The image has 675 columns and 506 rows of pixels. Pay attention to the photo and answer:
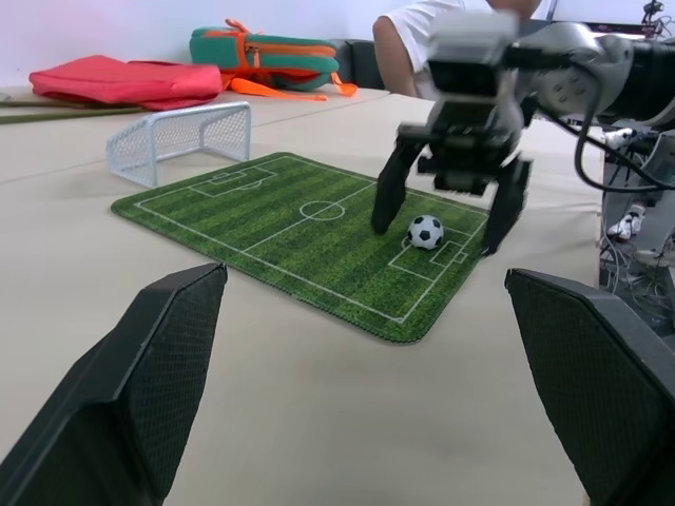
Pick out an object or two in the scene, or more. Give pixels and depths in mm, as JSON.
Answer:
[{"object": "ball", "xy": [427, 233], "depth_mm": 265}]

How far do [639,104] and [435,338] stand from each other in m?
0.259

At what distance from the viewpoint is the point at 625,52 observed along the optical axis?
0.284m

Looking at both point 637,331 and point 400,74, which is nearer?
point 637,331

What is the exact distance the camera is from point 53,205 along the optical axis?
0.279 metres

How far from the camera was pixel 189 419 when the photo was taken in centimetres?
7.6

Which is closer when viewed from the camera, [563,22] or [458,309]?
[458,309]

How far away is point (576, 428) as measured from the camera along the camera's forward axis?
74 mm

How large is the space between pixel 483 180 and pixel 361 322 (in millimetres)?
143

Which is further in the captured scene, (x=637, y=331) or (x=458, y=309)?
(x=458, y=309)

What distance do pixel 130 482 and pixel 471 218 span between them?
296 mm

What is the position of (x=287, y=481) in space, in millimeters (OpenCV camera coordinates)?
(-15, 69, 124)

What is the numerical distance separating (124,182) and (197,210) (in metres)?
0.085

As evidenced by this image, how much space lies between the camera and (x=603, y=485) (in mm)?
67

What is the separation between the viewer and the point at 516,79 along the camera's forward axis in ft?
0.862

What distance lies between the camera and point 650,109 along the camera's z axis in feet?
0.992

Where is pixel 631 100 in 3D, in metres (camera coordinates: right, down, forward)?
(0.216, -0.113, 0.300)

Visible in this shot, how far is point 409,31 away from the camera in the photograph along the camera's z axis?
1016 millimetres
